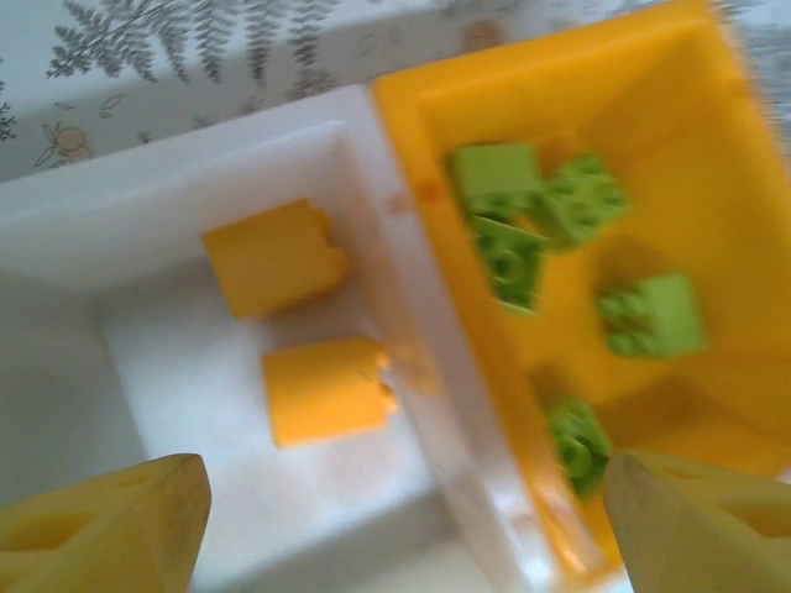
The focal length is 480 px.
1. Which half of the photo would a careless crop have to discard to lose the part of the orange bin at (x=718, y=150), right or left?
right
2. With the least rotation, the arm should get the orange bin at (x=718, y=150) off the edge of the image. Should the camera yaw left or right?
left
